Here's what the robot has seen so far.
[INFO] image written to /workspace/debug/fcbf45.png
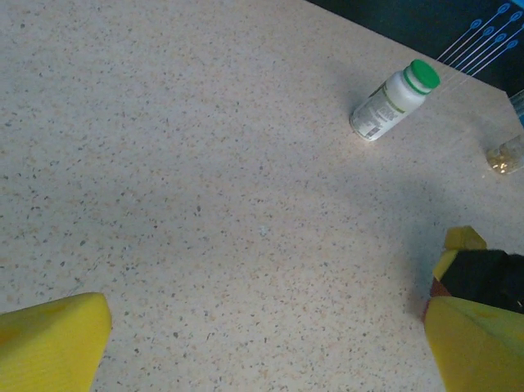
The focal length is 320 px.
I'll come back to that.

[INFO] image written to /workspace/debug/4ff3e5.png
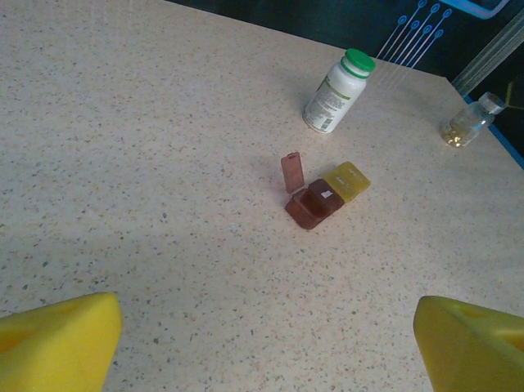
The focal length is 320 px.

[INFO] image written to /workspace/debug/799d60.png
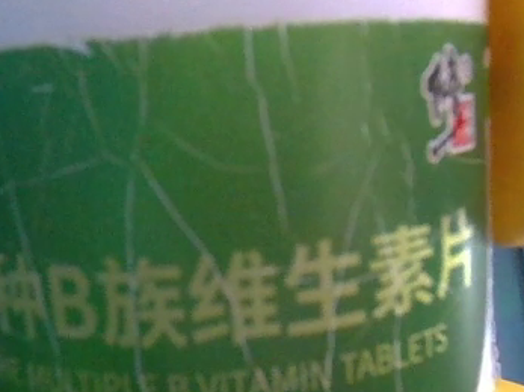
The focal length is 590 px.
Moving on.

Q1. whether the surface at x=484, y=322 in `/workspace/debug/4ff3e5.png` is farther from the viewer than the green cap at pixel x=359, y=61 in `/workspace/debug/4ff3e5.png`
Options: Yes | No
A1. No

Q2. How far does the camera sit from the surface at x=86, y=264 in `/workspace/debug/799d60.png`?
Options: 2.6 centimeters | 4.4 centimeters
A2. 4.4 centimeters

